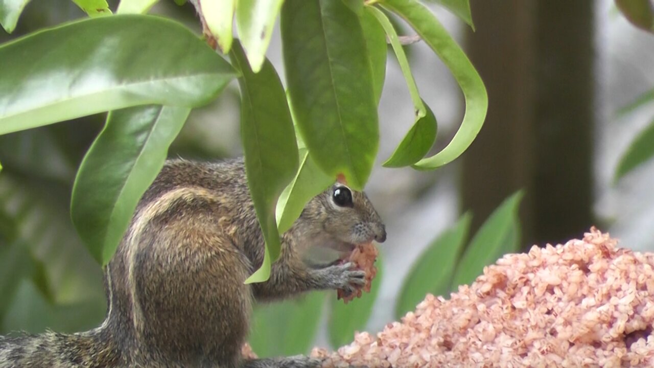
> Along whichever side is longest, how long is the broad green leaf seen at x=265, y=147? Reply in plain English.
In real life, the broad green leaf seen at x=265, y=147 is about 9.5 cm long.
